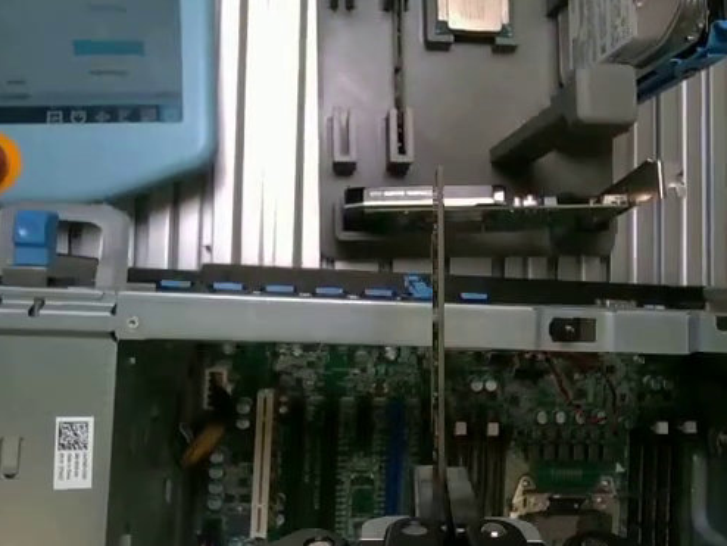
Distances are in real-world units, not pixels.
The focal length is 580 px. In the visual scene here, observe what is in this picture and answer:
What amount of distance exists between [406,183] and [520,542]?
30.8cm

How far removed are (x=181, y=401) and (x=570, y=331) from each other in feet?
0.694

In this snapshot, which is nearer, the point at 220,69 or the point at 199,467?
the point at 199,467

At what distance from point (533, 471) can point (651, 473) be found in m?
0.083

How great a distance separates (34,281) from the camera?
0.218 meters

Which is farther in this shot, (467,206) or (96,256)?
(96,256)

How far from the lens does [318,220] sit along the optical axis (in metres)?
0.388

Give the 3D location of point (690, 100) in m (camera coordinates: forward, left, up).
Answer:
(0.416, -0.245, 0.129)

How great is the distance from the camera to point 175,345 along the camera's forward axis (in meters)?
0.303

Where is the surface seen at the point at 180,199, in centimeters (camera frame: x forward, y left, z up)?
(38.0, 11.8, 4.8)

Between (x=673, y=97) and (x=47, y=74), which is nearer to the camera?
(x=47, y=74)

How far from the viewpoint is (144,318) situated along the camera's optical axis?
0.212 meters

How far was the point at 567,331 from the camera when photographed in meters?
0.225

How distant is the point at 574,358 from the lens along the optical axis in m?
0.379

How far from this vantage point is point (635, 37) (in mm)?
300

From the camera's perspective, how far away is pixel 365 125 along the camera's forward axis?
1.271ft

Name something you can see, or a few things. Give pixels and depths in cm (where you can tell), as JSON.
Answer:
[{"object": "grey tray", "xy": [370, 68], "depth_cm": 38.9}, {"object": "ram", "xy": [437, 331]}, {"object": "teach pendant", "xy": [61, 37], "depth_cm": 34.6}, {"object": "CPU", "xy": [474, 0], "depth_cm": 38.2}]

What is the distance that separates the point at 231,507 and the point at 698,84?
1.447 ft
